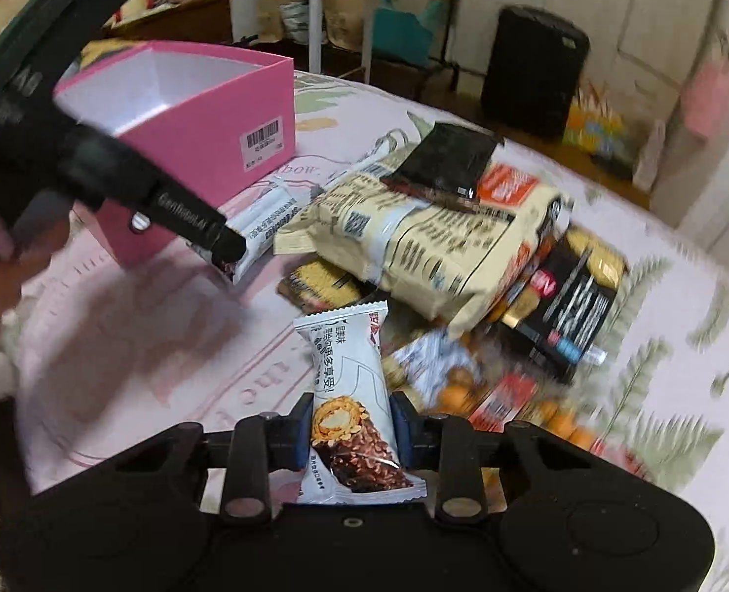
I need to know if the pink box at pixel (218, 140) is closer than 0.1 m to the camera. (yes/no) No
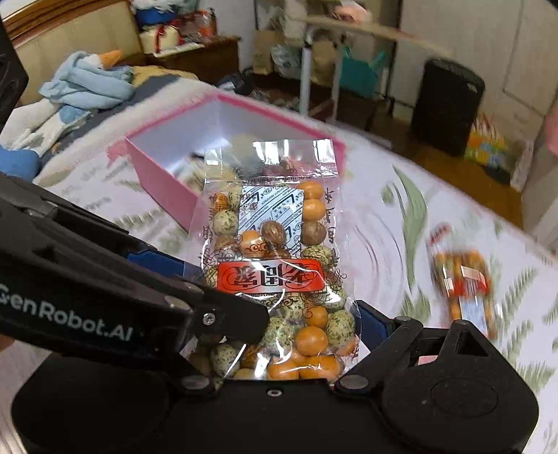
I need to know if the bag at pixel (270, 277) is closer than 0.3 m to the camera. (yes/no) Yes
